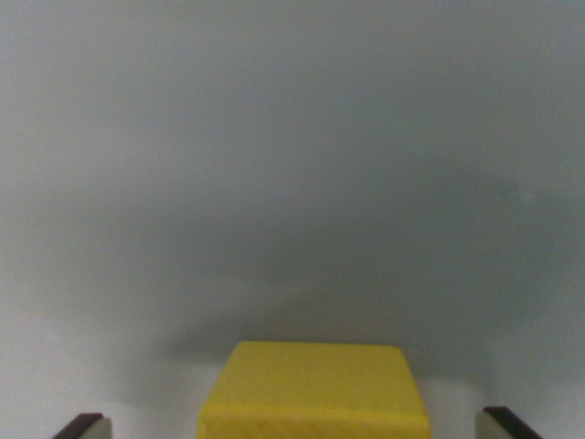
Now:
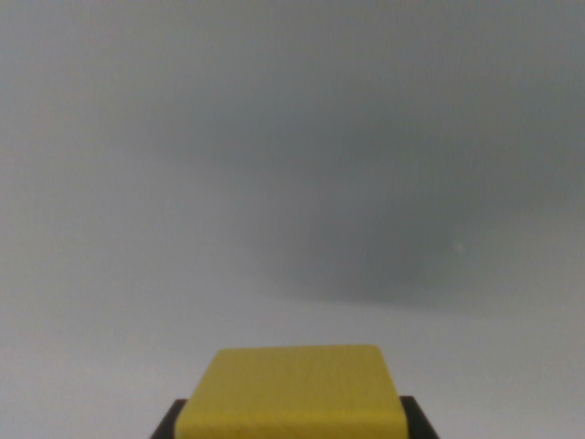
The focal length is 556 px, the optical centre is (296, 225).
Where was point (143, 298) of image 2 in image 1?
[38, 281]
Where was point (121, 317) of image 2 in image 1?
[3, 310]
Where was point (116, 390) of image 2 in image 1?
[0, 422]
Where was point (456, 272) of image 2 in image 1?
[529, 238]
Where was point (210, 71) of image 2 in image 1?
out of view
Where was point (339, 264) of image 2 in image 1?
[342, 227]
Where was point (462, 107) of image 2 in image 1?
out of view
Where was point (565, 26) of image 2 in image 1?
out of view
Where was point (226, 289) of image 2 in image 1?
[165, 266]
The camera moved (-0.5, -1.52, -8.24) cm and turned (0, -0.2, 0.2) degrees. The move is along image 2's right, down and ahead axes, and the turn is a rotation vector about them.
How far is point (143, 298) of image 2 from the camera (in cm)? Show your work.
Same point in image 1: (38, 281)
Lens distortion: small
Without the rotation = (38, 281) rotated by (0, 0.2, -0.2) degrees = (41, 282)
Disparity in x = 41 − 143 = -102 px
Pixels from centre = 41 − 296 = -255 px
Depth = (focal length × move right − pixels from centre × move ahead) ÷ disparity = (556 × (-0.5) − (-255) × (-8.24)) ÷ (-102) = (-278 − 2101.2) ÷ (-102) = -2379.2 ÷ (-102) = 23.3 cm
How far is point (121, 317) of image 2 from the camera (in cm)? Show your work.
Same point in image 1: (3, 310)
Lens distortion: small
Without the rotation = (3, 310) rotated by (0, 0.2, -0.2) degrees = (6, 311)
Disparity in x = 6 − 121 = -115 px
Pixels from centre = 6 − 296 = -290 px
Depth = (focal length × move right − pixels from centre × move ahead) ÷ disparity = (556 × (-0.5) − (-290) × (-8.24)) ÷ (-115) = (-278 − 2389.6) ÷ (-115) = -2667.6 ÷ (-115) = 23.2 cm
